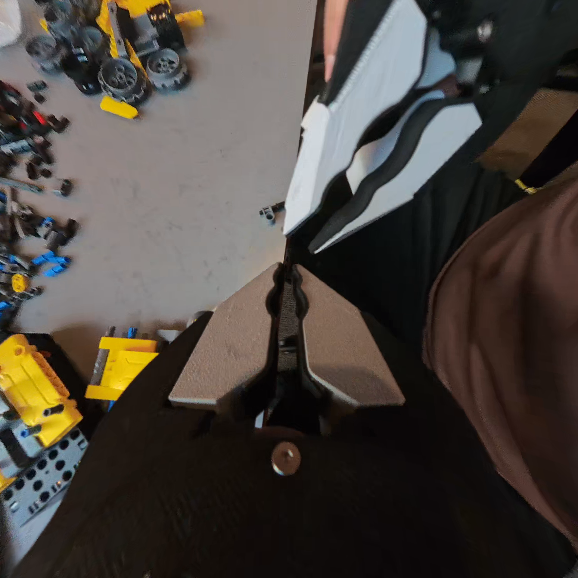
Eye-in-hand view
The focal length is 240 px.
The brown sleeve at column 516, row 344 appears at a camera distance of 17.5 cm.
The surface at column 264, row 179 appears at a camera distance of 21.4 cm.
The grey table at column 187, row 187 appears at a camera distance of 21.5 cm.
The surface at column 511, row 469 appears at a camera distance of 19.5 cm.
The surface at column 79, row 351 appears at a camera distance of 18.9 cm.
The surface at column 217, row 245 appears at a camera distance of 20.3 cm.
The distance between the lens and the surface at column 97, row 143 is 22.8 cm.
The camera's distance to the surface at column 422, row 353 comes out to 28.3 cm.
